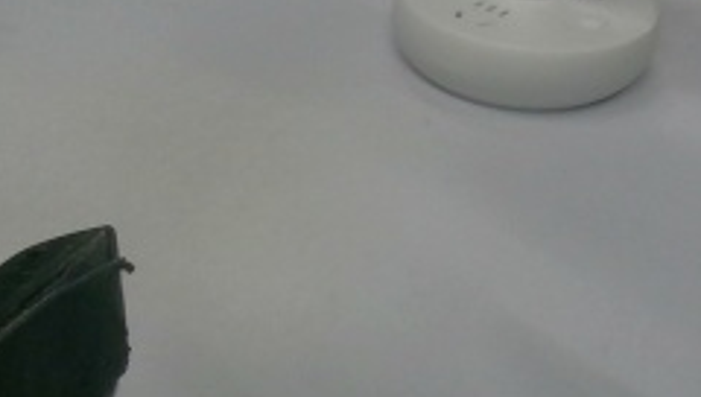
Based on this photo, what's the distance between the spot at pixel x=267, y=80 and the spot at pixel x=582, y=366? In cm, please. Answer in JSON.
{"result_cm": 18.0}
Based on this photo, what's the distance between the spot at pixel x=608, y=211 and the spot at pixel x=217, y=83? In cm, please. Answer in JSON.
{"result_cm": 17.1}
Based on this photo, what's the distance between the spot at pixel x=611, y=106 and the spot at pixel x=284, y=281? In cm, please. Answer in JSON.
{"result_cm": 16.5}
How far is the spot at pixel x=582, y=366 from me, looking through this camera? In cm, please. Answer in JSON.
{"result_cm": 17.4}
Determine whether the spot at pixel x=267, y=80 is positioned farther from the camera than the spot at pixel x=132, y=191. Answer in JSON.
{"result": true}
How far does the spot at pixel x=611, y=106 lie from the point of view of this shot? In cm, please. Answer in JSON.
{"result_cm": 27.1}
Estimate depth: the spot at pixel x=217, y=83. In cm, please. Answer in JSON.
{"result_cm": 28.2}
